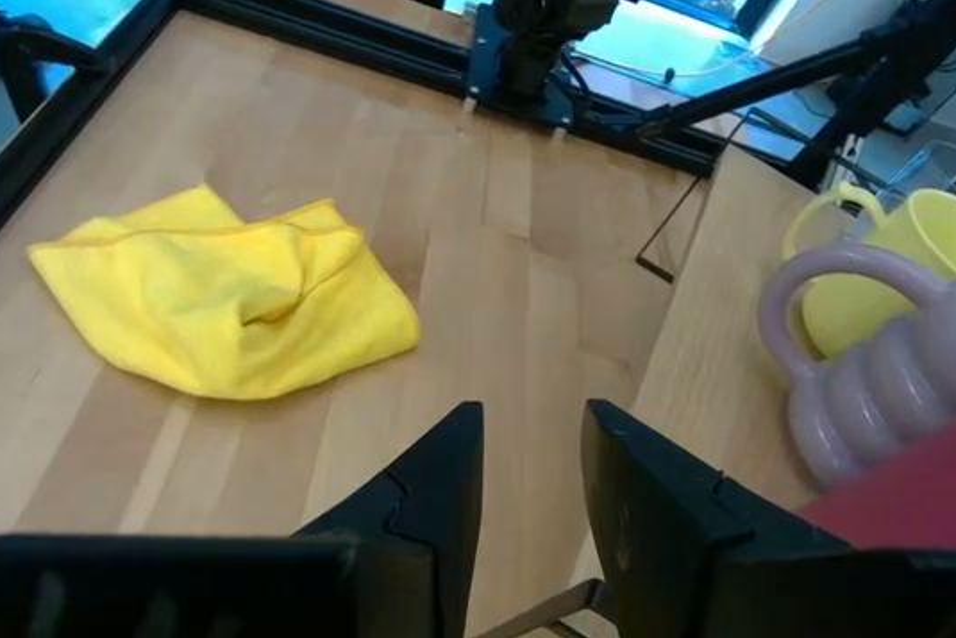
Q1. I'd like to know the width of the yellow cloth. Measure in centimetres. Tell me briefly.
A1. Maybe 19.9 centimeters.

